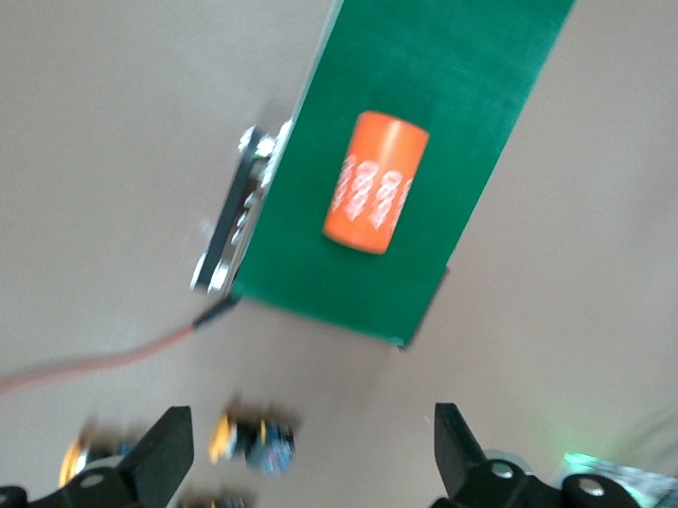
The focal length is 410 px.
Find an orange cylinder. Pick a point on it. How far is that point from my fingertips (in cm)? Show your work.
Where the fingertips would meet: pixel (316, 413), depth ≈ 16.4 cm
Orange cylinder: pixel (387, 147), depth ≈ 25.5 cm
Ahead = object depth − fingertip depth = 25.5 − 16.4 = 9.1 cm
Right of the fingertips ≈ 3.8 cm
Down from the fingertips ≈ -13.1 cm
Total distance = √(ahead² + right² + down²) = √(9.1² + 3.8² + (-13.1)²) = 16.4 cm
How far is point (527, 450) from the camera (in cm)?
49.0
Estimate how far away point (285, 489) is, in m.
0.451
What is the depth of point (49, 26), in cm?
29.5
